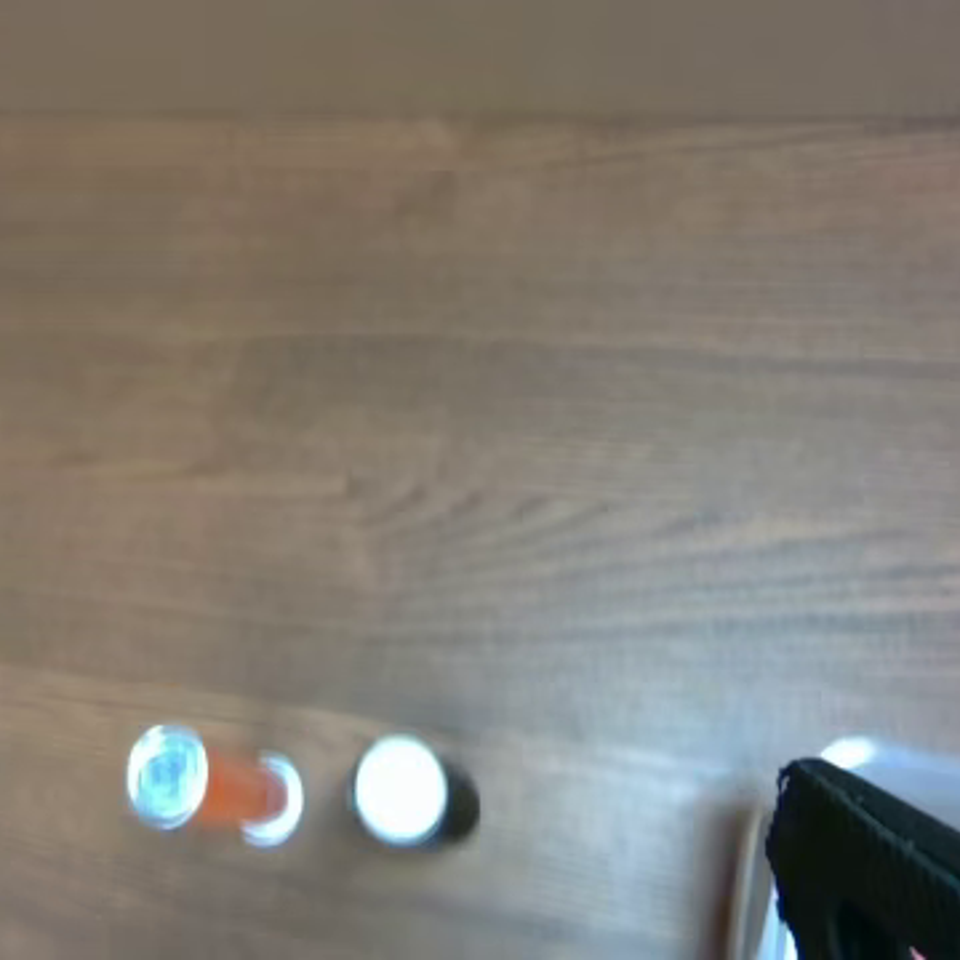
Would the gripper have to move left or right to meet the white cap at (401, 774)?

right

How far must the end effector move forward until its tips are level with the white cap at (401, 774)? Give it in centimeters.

15

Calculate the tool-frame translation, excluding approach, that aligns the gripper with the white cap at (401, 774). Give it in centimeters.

right: 2 / down: 14

